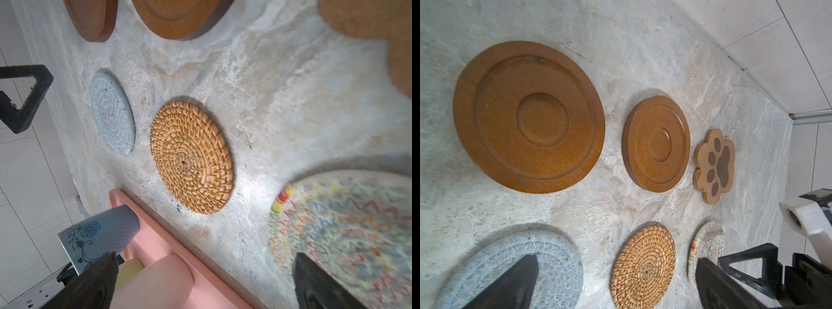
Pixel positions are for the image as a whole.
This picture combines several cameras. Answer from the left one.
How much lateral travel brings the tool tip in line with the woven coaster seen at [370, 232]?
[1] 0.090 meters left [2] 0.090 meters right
2
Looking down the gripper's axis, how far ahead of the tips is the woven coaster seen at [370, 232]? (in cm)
0.6 centimeters
